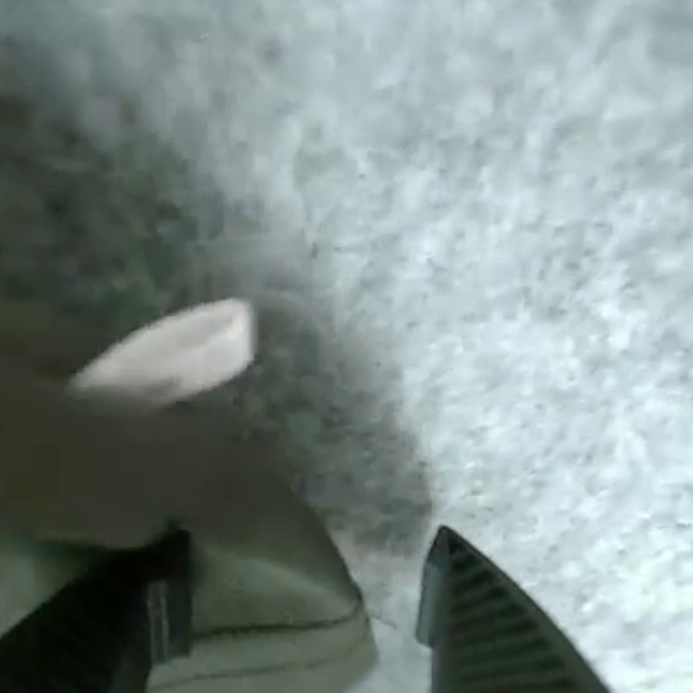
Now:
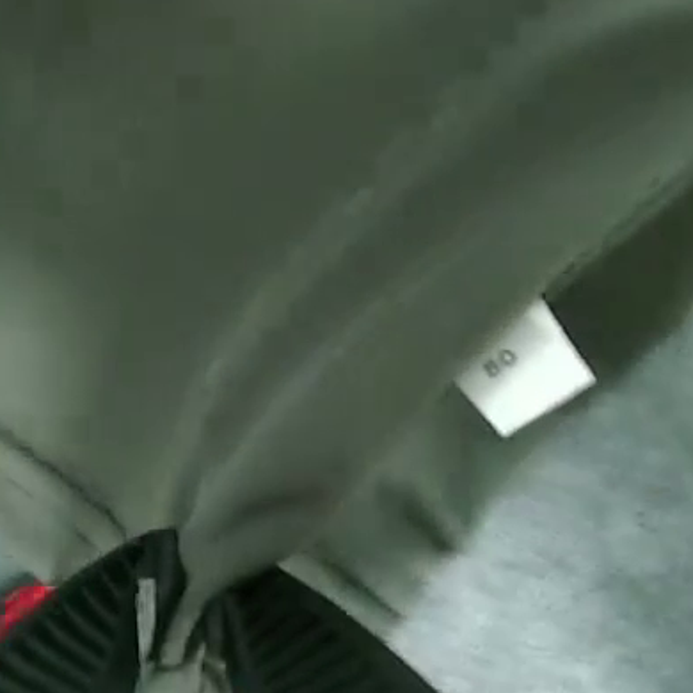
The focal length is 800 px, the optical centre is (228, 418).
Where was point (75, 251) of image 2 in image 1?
out of view
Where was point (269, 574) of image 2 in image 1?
on the gripper
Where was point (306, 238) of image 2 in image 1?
out of view
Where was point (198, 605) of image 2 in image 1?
moved
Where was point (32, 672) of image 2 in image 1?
on the gripper
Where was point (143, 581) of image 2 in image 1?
on the gripper
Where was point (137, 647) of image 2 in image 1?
on the gripper
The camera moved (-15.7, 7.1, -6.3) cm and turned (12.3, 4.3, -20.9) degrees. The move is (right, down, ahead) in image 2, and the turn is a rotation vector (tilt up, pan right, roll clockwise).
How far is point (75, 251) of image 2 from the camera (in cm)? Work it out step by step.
Same point in image 1: out of view, so can't triangulate
Depth by eye ~ 16.0 cm
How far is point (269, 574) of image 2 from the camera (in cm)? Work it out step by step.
Same point in image 1: it moves with the camera, so can't triangulate
Depth by eye ~ 12.0 cm
